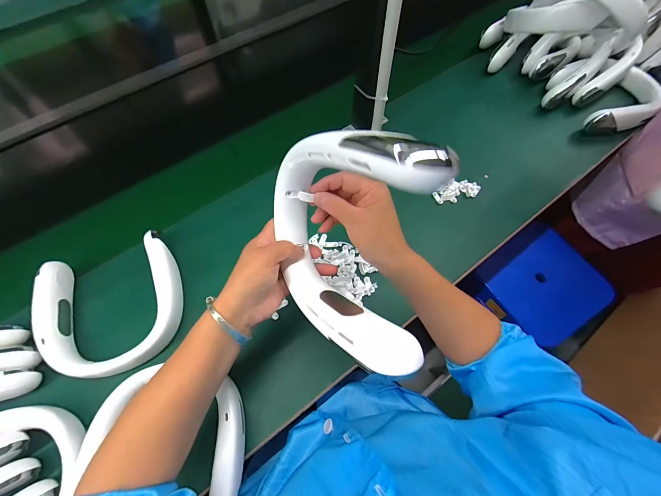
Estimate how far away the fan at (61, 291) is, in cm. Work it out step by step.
Endpoints: (31, 330), (182, 285)
Physical span ≈ 23.7 cm
Apparent span = √((182 - 31)² + (330 - 285)²) = 158 px
Focal length ≈ 300 px
Depth = focal length × physical span / apparent span = 300 × 23.7 / 158 = 45.0 cm
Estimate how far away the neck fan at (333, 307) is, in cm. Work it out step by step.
Endpoints: (371, 130), (371, 372)
Physical span ≈ 22.5 cm
Apparent span = 372 - 130 = 242 px
Depth = focal length × physical span / apparent span = 300 × 22.5 / 242 = 27.9 cm
